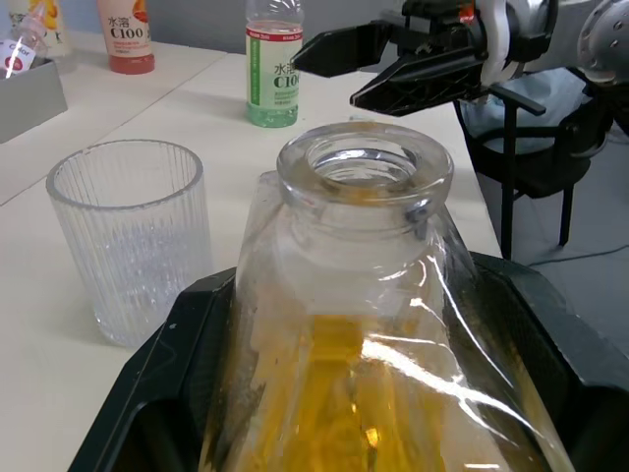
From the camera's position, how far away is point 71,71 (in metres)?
0.53

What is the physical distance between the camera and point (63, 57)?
510mm

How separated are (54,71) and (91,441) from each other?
48.8cm

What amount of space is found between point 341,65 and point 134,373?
25.2 cm

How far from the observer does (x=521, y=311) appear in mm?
66

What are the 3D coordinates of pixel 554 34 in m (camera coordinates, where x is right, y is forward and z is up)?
(0.148, 0.236, 0.124)

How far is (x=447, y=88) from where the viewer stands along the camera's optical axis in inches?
8.55

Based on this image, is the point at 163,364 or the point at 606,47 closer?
the point at 163,364

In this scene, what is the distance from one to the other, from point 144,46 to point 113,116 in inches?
6.73

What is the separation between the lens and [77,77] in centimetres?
51.9

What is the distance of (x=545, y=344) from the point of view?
0.198 feet

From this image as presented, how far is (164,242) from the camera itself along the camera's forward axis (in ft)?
0.58

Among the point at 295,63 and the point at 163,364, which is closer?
the point at 163,364

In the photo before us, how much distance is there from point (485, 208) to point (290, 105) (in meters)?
0.24

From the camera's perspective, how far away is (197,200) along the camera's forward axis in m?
0.18

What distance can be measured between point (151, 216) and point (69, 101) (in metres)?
0.40

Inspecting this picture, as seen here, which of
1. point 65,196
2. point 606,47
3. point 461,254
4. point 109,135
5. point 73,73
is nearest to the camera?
point 461,254

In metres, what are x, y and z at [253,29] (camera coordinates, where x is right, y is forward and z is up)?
(-0.065, 0.405, 0.217)

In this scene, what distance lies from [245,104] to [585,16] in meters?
0.37

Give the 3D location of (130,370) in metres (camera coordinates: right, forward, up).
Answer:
(-0.029, 0.061, -0.021)

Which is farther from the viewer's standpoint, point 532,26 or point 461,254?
point 532,26

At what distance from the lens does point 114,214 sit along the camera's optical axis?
15.9 centimetres

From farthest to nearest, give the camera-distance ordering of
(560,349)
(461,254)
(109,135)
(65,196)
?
(109,135) > (65,196) > (461,254) > (560,349)
